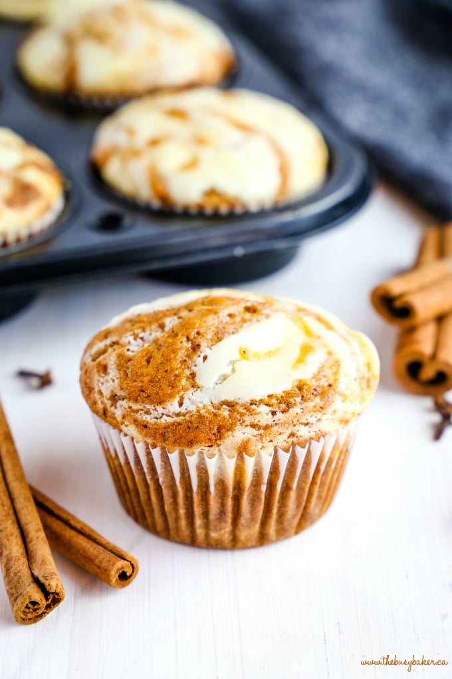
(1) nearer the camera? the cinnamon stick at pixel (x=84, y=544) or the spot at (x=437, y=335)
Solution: The cinnamon stick at pixel (x=84, y=544)
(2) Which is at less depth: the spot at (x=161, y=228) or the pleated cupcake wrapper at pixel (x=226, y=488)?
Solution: The pleated cupcake wrapper at pixel (x=226, y=488)
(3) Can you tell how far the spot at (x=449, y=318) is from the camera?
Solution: Approximately 368 mm
